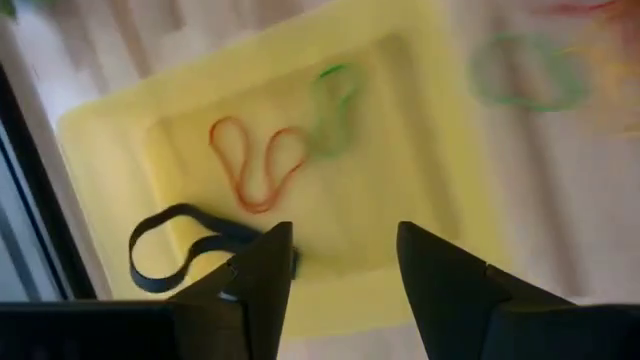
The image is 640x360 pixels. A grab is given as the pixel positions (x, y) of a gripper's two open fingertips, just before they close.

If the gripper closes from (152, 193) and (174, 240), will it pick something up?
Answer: Yes

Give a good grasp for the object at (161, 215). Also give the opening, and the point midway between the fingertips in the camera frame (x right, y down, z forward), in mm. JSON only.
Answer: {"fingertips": [[154, 200], [172, 234]], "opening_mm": 33, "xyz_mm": [-137, 30, 278]}

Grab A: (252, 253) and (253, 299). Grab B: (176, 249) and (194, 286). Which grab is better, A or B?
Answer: B

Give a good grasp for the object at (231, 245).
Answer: [[177, 243], [186, 290]]

